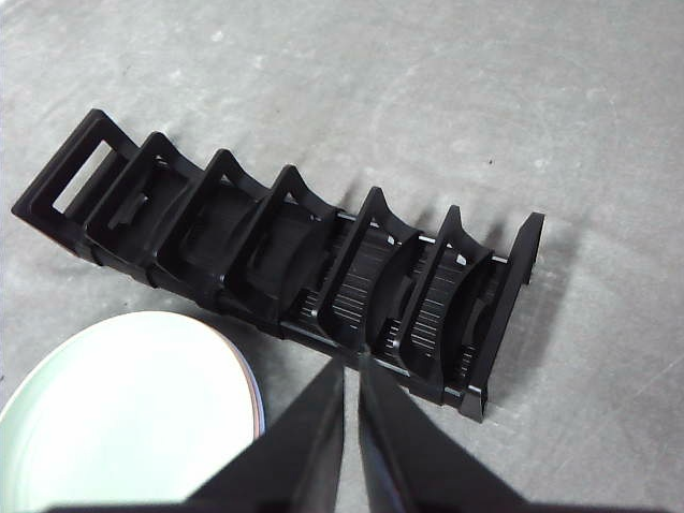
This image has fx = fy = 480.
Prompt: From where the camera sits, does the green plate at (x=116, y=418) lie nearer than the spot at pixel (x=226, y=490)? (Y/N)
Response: N

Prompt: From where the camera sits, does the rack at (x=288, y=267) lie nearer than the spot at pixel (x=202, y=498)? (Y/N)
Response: N

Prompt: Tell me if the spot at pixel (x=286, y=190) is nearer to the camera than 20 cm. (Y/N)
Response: N

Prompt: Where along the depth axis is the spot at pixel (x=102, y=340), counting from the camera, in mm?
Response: roughly 384 mm

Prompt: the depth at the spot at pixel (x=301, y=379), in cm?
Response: roughly 36.4 cm

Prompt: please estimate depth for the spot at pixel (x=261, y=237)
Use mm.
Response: roughly 392 mm

